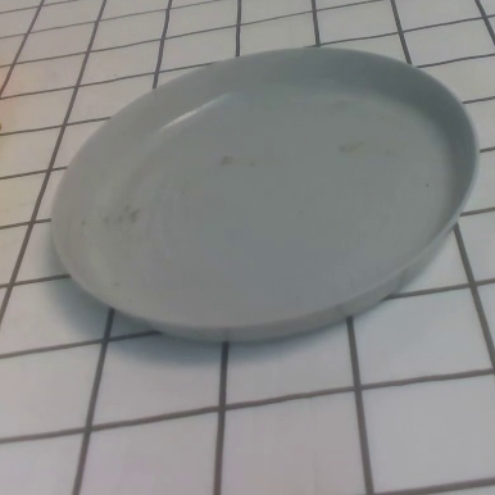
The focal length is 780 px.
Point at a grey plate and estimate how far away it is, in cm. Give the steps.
Location: (262, 189)
Endpoints: (54, 243), (477, 149)
Span in the image = √((477 − 54)² + (243 − 149)²) = 433 px
True span ≈ 18.6 cm
Distance from the camera = focal length × true span ÷ span in the image = 780 × 18.6 ÷ 433 = 33.5 cm
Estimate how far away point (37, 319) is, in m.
0.324
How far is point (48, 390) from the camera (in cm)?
29.5
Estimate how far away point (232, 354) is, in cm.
29.4
